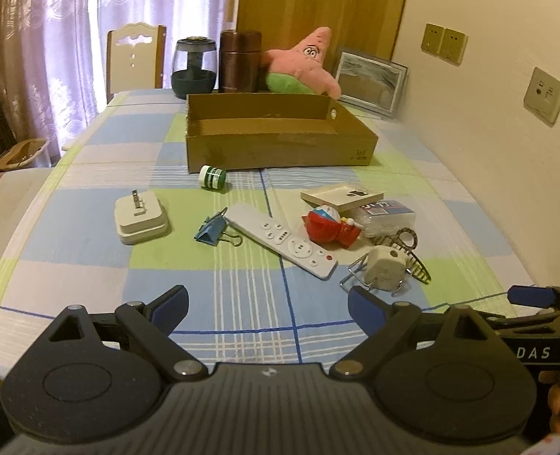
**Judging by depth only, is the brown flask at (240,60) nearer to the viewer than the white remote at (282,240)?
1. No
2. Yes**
1

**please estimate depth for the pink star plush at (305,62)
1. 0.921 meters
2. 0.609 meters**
2

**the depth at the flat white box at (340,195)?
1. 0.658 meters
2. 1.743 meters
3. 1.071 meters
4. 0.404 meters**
4

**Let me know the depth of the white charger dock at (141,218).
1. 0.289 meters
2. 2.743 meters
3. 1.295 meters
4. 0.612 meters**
1

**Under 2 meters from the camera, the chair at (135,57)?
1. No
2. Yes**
2

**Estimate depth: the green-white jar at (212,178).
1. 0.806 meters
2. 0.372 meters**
2

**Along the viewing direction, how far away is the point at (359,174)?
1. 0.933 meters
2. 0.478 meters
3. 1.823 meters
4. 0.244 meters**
2

